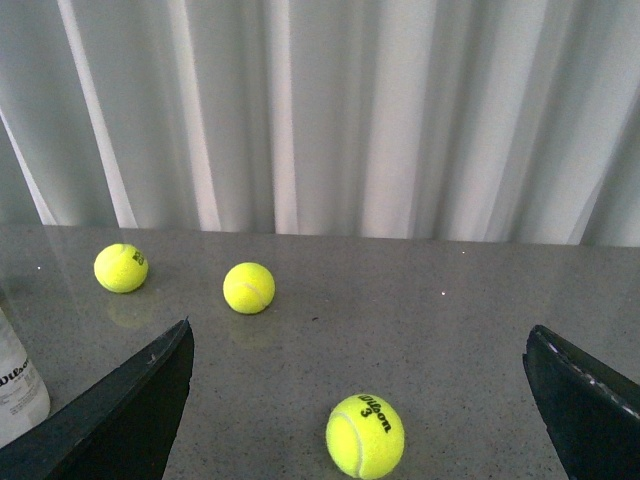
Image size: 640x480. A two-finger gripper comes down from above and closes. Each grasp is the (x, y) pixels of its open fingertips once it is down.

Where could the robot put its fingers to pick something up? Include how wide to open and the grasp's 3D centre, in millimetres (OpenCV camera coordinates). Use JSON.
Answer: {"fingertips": [[215, 293], [283, 288]], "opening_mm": 89, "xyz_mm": [-94, 61, 532]}

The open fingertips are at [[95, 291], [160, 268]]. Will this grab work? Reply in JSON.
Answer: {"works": false, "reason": "slips"}

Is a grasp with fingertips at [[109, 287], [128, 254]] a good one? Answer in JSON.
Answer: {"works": true}

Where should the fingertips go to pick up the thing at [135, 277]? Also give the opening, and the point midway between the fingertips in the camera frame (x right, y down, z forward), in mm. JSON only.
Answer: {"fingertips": [[89, 274], [150, 265]], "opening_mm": 81, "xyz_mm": [-284, 36, 565]}

